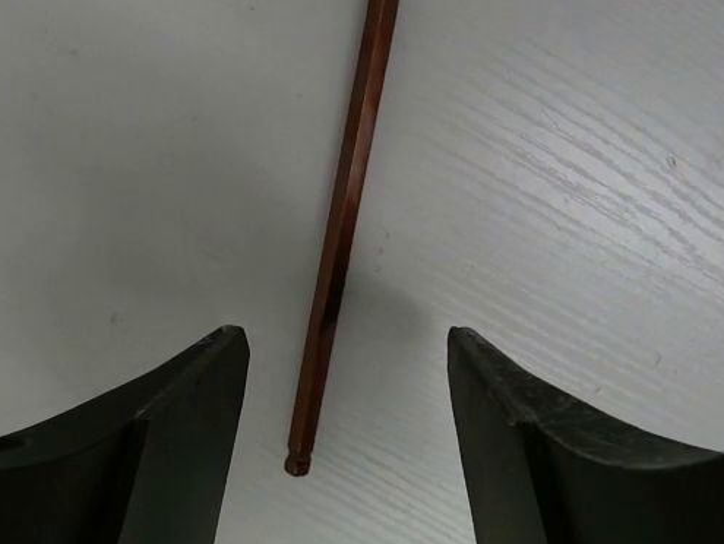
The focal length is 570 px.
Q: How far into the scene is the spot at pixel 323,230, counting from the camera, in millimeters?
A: 162 millimetres
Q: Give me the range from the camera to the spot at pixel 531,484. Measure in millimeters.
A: 72 millimetres
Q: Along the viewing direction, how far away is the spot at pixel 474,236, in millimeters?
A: 161 millimetres
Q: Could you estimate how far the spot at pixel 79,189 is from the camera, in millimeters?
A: 163 millimetres
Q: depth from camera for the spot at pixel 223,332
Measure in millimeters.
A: 137 millimetres
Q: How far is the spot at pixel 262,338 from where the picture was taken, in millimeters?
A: 169 millimetres
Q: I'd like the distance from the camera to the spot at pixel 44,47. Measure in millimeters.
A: 156 millimetres
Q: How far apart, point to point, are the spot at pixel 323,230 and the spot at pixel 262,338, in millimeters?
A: 37 millimetres
